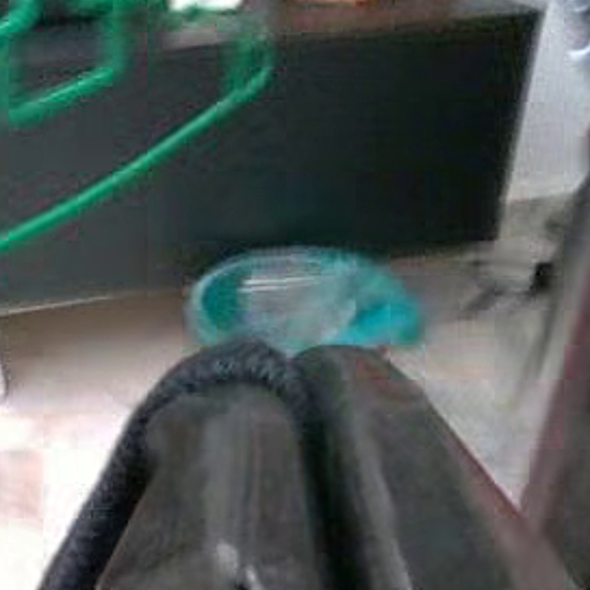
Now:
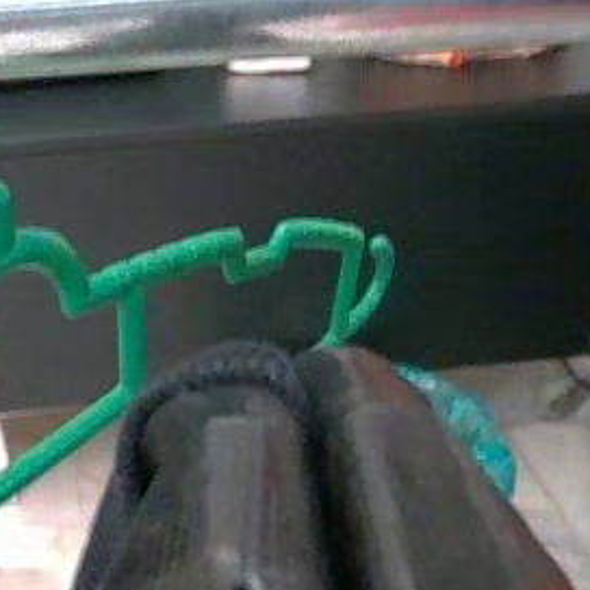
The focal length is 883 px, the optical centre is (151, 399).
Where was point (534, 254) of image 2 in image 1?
[433, 158]
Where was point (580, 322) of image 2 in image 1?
[475, 217]
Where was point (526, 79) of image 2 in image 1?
[418, 10]
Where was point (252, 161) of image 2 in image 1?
[198, 79]
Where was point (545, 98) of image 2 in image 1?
[432, 23]
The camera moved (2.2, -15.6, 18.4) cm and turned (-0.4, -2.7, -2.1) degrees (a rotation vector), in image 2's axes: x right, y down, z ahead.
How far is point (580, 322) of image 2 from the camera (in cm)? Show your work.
In image 1: (475, 217)
Lens distortion: small
Without the rotation = (475, 217) rotated by (0.4, 2.7, 2.1) degrees = (530, 220)
Shift in y = 220 - 322 = -102 px
Pixels from centre = 220 - 399 = -179 px
Depth = (focal length * move down - pixels from centre * move ahead) / shift = (883 * (-15.6) - (-179) * 18.4) / (-102) = (-13774.8 - (-3293.6)) / (-102) = -10481.2 / (-102) = 102.8 cm
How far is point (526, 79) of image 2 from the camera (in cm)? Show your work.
In image 1: (418, 10)
Lens distortion: small
Without the rotation = (418, 10) rotated by (0.4, 2.7, 2.1) degrees = (480, 7)
Shift in y = 7 - 79 = -72 px
Pixels from centre = 7 - 399 = -392 px
Depth = (focal length * move down - pixels from centre * move ahead) / shift = (883 * (-15.6) - (-392) * 18.4) / (-72) = (-13774.8 - (-7212.8)) / (-72) = -6562 / (-72) = 91.1 cm
